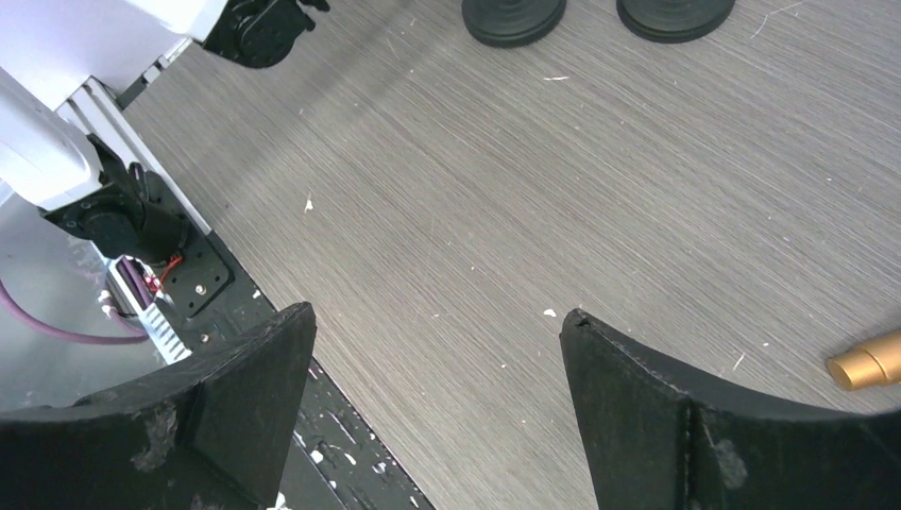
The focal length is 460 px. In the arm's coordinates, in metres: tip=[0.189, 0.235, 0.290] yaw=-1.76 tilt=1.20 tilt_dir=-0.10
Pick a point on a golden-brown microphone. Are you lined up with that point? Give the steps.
Golden-brown microphone: at (865, 364)
Going straight down, the gripper lands at: (514, 374)
Error right in the picture ≈ 0.251 m
Error up in the picture ≈ -0.002 m
Picture right, in the arm's axes = (cos(yaw), sin(yaw)) = (cos(-1.76), sin(-1.76)) = (-0.188, -0.982)
Picture up, in the arm's axes = (-sin(yaw), cos(yaw)) = (0.982, -0.188)
Move = error right * picture right + error up * picture up = 0.251 * (-0.188, -0.982) + (-0.002) * (0.982, -0.188) = (-0.049, -0.246) m
Goal = tip + move = (0.189, 0.235) + (-0.049, -0.246) = (0.140, -0.011) m
Distance to move = sqrt((-0.049)^2 + (-0.246)^2) = 0.251 m
Lined up (within 0.02 m)? 0.251 >= 0.02, so no
